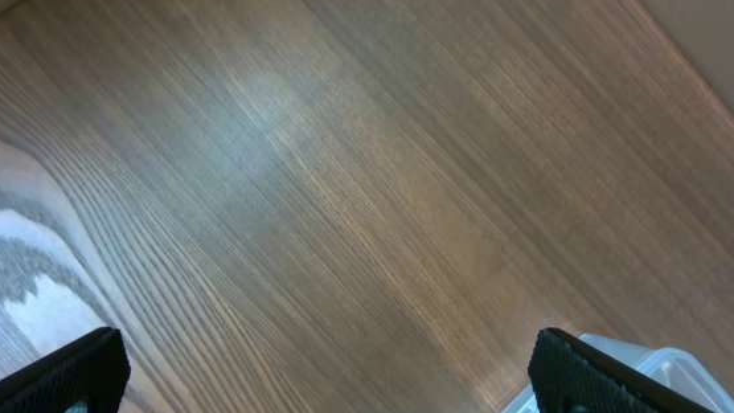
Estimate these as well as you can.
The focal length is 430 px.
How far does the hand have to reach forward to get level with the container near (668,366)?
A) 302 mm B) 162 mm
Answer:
B
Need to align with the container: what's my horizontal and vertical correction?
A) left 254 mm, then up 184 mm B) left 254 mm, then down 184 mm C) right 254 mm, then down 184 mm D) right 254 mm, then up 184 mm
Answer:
C
